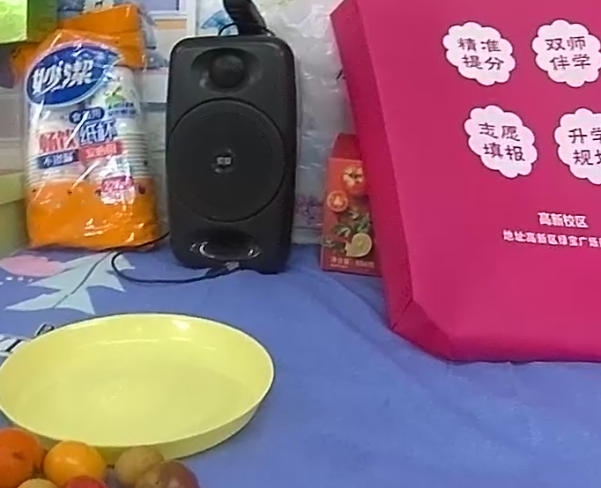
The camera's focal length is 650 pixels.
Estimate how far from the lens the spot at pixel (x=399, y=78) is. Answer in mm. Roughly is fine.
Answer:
560 millimetres.
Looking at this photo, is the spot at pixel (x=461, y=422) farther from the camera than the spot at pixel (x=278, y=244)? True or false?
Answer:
False.
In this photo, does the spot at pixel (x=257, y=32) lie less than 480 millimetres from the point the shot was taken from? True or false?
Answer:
False.
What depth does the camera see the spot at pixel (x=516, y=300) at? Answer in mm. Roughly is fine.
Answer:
493 millimetres.
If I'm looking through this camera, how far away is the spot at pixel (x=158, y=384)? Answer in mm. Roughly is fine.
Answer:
424 millimetres.
